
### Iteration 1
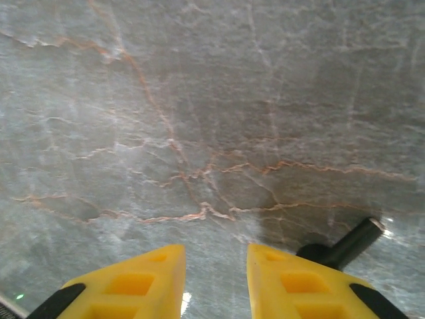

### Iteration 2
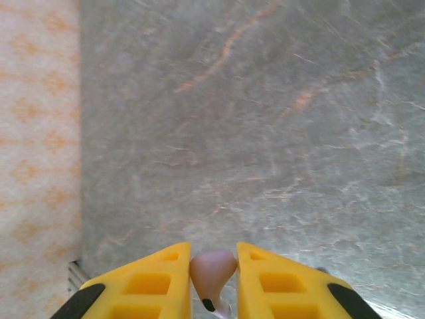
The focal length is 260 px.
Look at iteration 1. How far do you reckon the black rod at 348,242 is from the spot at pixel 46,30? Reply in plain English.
Going straight from the black rod at 348,242 to the spot at pixel 46,30 covers 13.2 centimeters.
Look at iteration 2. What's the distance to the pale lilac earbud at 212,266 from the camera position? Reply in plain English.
Along the camera's viewing axis, the pale lilac earbud at 212,266 is 8.4 centimeters out.
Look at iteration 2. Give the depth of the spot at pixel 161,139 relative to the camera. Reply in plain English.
The estimated depth of the spot at pixel 161,139 from the camera is 38.5 centimeters.
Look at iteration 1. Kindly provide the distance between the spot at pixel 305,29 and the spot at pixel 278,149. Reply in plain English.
The distance from the spot at pixel 305,29 to the spot at pixel 278,149 is 3.4 centimeters.
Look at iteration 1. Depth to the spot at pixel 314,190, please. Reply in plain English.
Looking through the camera, the spot at pixel 314,190 is about 8.2 centimeters away.
